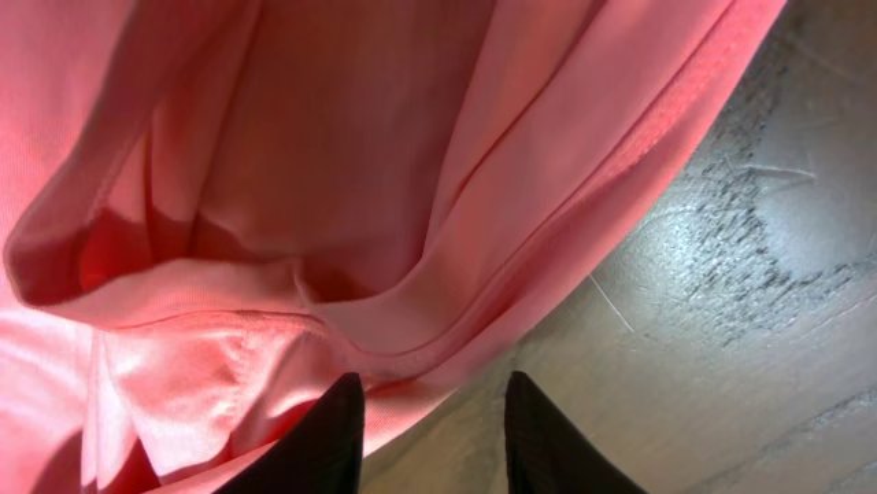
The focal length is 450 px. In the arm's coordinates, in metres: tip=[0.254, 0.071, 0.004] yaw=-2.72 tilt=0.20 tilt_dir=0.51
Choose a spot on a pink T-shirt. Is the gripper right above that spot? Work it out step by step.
Pink T-shirt: at (324, 183)
Spot straight below the gripper: (441, 380)
Offset right in the picture ≈ -0.029 m
Offset up in the picture ≈ 0.043 m
Picture right, in the arm's axes = (cos(yaw), sin(yaw)) = (cos(-2.72), sin(-2.72)) = (-0.912, -0.409)
Picture up, in the arm's axes = (-sin(yaw), cos(yaw)) = (0.409, -0.912)
Move = offset right × picture right + offset up × picture up = -0.029 × (-0.912, -0.409) + 0.043 × (0.409, -0.912) = (0.044, -0.027) m
New position = tip + move = (0.254, 0.071) + (0.044, -0.027) = (0.298, 0.044) m
Length of the move = √(0.044² + (-0.027)²) = 0.052 m
Lined up (within 0.02 m)? 0.052 ≥ 0.02, so no
